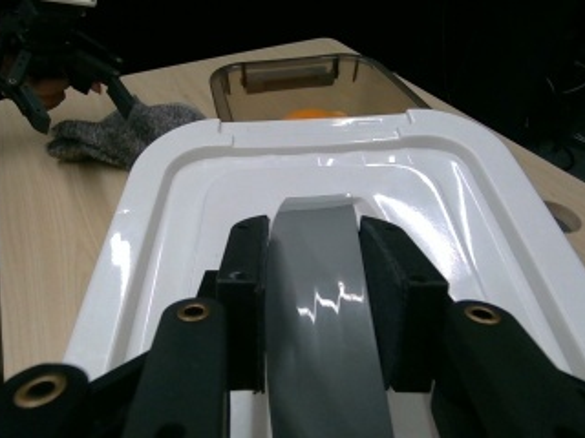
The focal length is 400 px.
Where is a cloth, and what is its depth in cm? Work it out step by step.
Position in the image: (110, 141)
Endpoints: (53, 156), (203, 116)
Size in pixels = √((203 - 53)² + (156 - 116)²) = 155 px
Actual size ≈ 18.1 cm
Distance from the camera = focal length × actual size / size in pixels = 400 × 18.1 / 155 = 46.7 cm
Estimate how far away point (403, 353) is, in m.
0.07
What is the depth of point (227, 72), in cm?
37.0
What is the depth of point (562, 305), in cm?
10.9
